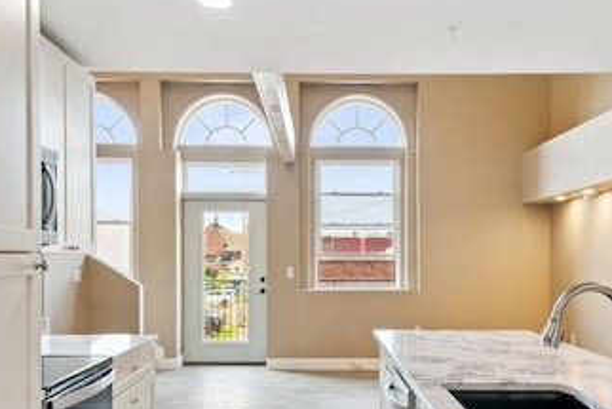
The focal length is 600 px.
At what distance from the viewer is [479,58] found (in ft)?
11.6

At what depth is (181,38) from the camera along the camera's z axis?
3293mm

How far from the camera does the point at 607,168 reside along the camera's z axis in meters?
5.14

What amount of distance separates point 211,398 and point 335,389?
1236 millimetres

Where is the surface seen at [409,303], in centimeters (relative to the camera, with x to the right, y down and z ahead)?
(124, 120, 705)

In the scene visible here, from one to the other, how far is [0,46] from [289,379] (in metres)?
5.34

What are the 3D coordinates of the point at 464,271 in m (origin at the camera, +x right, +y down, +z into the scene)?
(1.90, 0.81, 7.06)

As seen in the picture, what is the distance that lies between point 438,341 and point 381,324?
4.20 m

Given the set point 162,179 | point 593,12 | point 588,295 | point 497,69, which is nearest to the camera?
point 593,12

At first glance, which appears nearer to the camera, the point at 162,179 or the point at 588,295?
the point at 588,295

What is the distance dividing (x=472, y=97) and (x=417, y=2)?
4727 millimetres

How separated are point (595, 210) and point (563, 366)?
426 cm

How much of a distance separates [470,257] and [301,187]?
2.19 metres

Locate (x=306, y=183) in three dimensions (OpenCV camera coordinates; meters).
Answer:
(0.02, -0.23, 7.25)

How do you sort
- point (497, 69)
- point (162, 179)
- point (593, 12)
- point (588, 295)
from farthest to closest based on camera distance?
1. point (162, 179)
2. point (588, 295)
3. point (497, 69)
4. point (593, 12)

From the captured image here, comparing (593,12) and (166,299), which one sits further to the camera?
(166,299)

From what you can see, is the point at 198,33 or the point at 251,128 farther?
the point at 251,128

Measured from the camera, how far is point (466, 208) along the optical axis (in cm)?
713

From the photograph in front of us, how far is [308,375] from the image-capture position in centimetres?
654

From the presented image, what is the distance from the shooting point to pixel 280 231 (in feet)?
23.3

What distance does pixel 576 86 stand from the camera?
6.51 m

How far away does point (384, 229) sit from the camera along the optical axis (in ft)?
24.2

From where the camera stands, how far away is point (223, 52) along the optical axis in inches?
137
